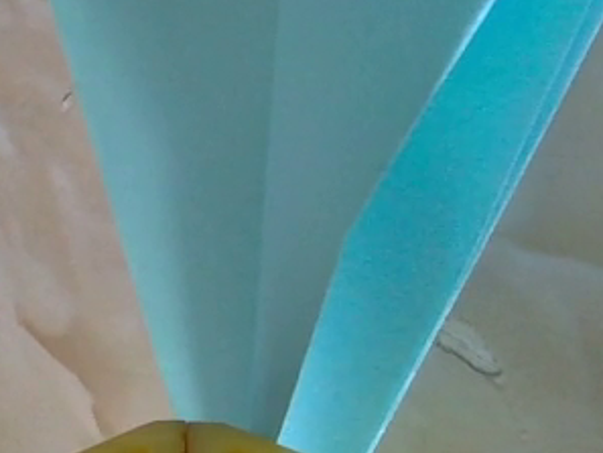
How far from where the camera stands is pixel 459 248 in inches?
3.58

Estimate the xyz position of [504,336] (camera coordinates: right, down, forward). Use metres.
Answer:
(0.021, 0.011, 0.090)

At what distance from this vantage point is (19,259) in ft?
0.417

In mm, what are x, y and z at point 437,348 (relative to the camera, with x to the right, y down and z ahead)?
(15, 13, 94)

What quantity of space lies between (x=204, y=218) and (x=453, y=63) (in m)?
0.039

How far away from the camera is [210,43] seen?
10.3 cm

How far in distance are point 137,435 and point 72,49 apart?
6.0 centimetres

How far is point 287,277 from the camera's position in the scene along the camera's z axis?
0.103 m

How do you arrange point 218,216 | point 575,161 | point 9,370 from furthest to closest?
1. point 9,370
2. point 218,216
3. point 575,161

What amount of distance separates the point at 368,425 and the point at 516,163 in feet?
0.118

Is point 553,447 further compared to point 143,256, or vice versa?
point 143,256

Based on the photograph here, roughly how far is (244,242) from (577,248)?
40mm

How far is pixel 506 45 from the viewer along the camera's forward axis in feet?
0.279

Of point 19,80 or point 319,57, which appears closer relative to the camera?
point 319,57

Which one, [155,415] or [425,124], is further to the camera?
[155,415]

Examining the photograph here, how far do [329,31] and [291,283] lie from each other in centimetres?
3.2

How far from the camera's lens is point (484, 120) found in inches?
3.44

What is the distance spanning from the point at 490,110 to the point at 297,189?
2.5 cm

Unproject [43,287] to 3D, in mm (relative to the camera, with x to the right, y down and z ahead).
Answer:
(-41, 10, 125)

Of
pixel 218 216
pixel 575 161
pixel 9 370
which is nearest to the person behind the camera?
pixel 575 161

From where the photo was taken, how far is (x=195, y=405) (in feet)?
0.370

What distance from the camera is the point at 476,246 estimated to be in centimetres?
9.0

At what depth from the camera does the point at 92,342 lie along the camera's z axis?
12.1cm
